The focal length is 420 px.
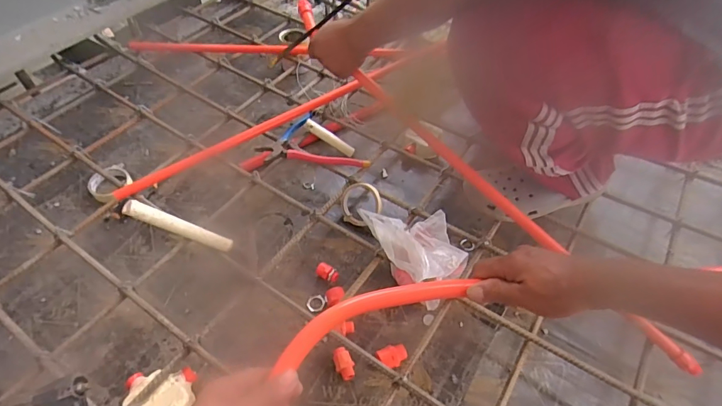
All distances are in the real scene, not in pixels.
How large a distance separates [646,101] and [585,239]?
34.5cm

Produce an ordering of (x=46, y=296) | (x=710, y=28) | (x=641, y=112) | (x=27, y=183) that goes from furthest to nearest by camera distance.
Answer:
(x=27, y=183), (x=46, y=296), (x=641, y=112), (x=710, y=28)

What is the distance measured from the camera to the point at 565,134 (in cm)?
60.9

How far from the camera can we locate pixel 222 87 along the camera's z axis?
1.188 m

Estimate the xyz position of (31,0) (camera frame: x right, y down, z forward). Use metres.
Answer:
(-0.830, -0.510, 1.067)

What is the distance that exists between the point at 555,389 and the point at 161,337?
0.683 m

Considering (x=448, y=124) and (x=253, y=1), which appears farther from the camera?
(x=253, y=1)

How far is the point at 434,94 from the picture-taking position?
1010 mm

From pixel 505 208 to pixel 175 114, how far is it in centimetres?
85.9

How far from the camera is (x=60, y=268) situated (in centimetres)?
84.1

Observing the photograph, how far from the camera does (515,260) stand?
1.451ft

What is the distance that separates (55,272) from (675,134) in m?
1.095

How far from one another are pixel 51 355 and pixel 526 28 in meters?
0.852

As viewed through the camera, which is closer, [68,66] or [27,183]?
[27,183]

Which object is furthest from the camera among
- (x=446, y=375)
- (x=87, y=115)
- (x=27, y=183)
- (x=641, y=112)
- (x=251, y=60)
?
(x=251, y=60)

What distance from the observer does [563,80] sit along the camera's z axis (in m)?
0.550

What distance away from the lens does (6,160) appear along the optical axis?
101.5 cm

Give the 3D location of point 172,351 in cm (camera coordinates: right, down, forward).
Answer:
(-32.8, 25.8, 73.4)

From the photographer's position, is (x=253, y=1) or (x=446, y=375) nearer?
(x=446, y=375)

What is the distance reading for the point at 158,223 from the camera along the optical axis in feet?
2.292

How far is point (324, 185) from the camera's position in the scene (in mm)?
986

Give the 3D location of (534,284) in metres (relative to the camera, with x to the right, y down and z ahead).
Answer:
(0.173, 0.081, 0.422)

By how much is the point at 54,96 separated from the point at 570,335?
1383 mm
